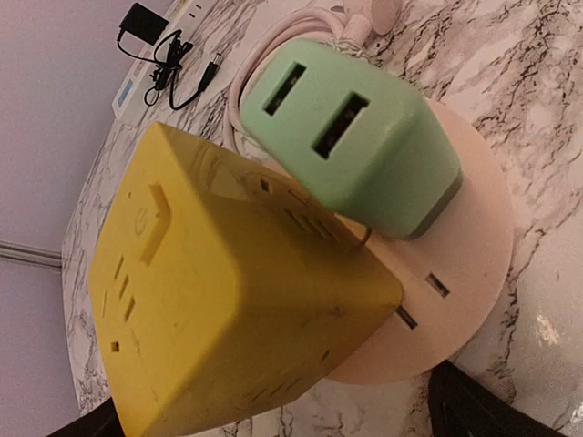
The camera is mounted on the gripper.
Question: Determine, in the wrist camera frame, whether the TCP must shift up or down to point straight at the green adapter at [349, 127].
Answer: up

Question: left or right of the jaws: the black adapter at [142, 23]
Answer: left

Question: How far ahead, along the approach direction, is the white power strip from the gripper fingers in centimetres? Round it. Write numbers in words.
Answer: twenty-nine centimetres

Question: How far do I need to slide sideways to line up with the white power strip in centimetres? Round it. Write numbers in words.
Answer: thirteen centimetres to the left

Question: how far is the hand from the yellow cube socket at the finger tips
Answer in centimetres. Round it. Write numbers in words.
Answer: seven centimetres

